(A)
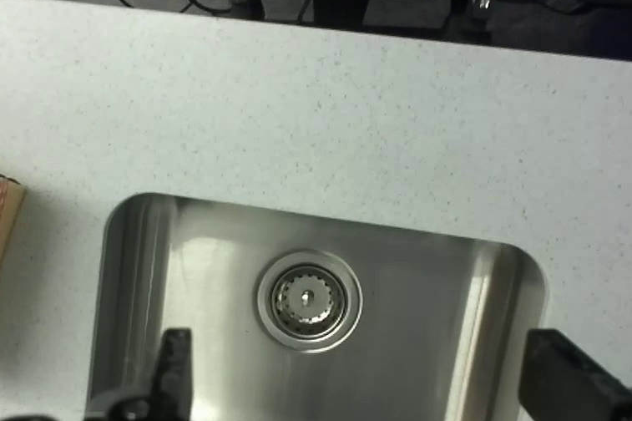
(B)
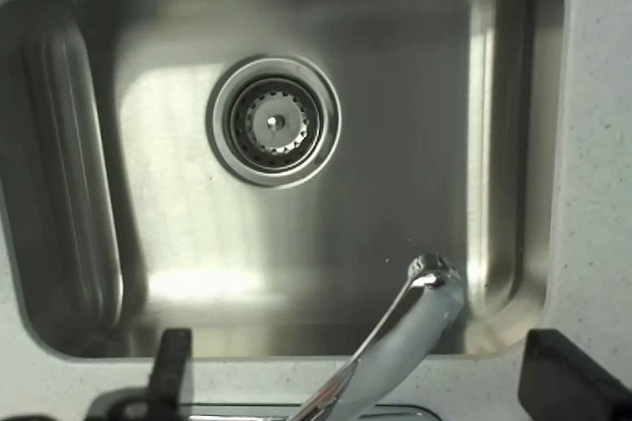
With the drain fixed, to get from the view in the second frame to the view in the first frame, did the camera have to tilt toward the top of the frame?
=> yes
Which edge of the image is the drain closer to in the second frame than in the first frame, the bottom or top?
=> top
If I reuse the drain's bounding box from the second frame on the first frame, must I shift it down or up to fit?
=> down
